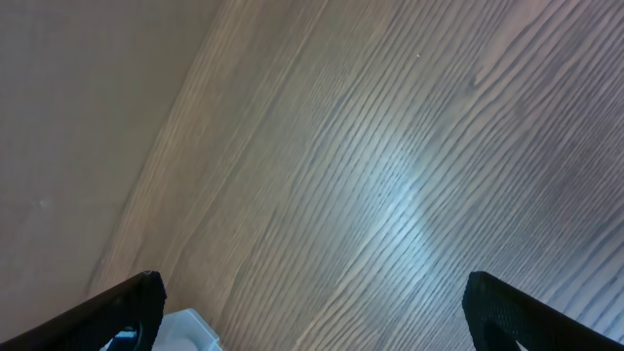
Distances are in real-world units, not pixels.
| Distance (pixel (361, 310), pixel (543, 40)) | 0.33 metres |
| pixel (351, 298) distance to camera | 0.37 metres |
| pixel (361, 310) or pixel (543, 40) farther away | pixel (361, 310) |
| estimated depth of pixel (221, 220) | 0.45 metres |
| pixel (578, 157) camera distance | 0.28 metres |
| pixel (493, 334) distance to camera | 0.08 metres |
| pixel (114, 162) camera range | 0.49 metres |
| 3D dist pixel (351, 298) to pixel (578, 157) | 0.26 metres |
